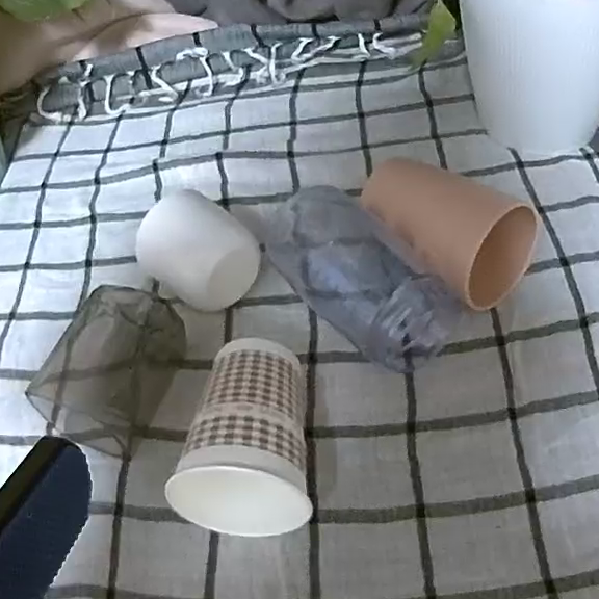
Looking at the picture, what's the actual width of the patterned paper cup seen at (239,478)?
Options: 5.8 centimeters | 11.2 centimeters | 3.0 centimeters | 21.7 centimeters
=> 5.8 centimeters
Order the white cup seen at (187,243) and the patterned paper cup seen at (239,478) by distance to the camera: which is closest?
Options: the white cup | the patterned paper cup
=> the patterned paper cup
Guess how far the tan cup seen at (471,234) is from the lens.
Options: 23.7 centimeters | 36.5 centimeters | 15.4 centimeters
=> 36.5 centimeters
